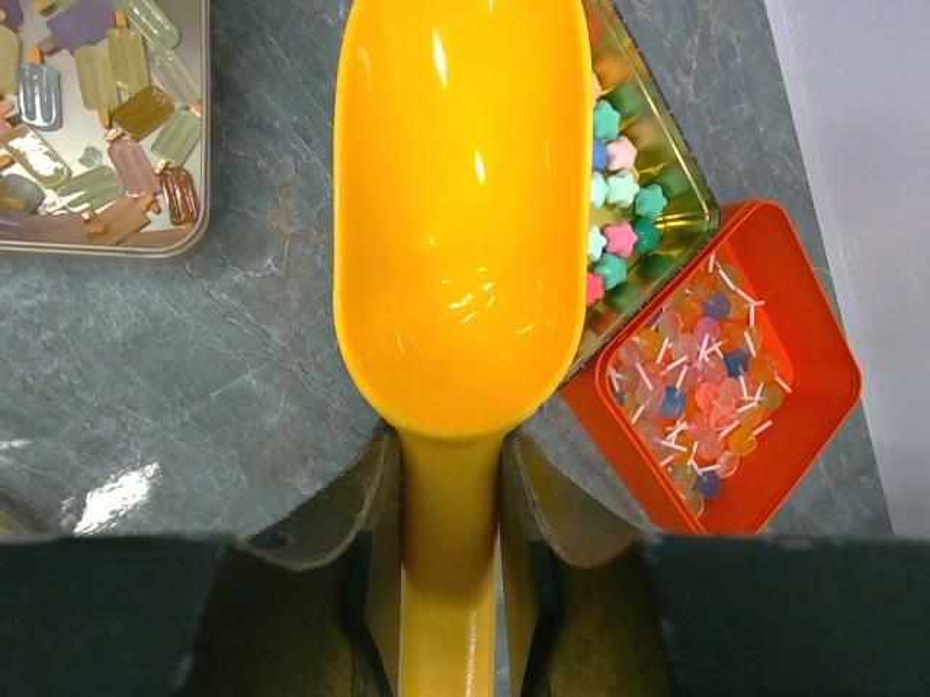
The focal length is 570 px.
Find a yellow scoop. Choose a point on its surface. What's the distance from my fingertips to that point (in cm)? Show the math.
Where the fingertips would meet: at (455, 429), depth ≈ 14.9 cm
Yellow scoop: at (462, 95), depth ≈ 13.7 cm
Ahead = object depth - fingertip depth = 13.7 - 14.9 = -1.2 cm
Right of the fingertips ≈ 0.2 cm
Down from the fingertips ≈ -8.2 cm
Total distance = √(ahead² + right² + down²) = √((-1.2)² + 0.2² + (-8.2)²) = 8.3 cm
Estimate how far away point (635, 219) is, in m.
0.38
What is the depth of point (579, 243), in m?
0.13
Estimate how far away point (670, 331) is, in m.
0.41
